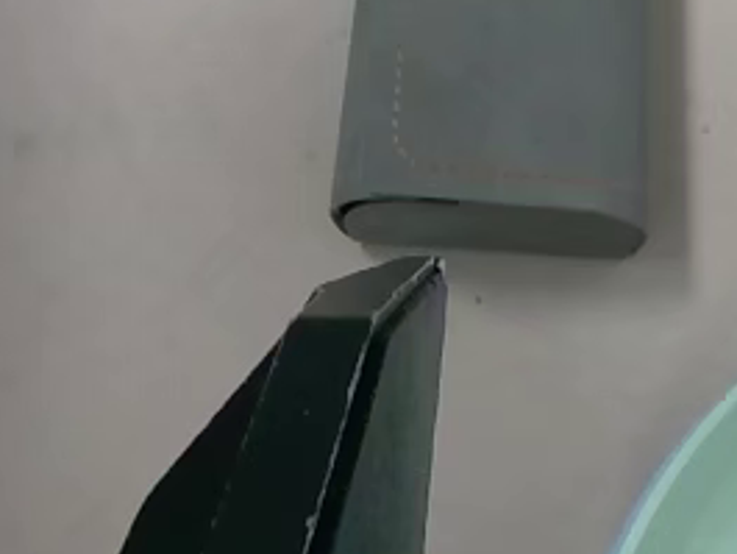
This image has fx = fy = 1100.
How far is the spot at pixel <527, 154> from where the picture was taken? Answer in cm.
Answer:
19.4 cm
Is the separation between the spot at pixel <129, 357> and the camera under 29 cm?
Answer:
Yes
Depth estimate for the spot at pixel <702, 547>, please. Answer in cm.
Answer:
19.1 cm
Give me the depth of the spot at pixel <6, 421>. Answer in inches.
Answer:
8.3 in
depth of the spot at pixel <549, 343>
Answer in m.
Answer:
0.210 m
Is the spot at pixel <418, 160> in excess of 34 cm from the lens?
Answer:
No
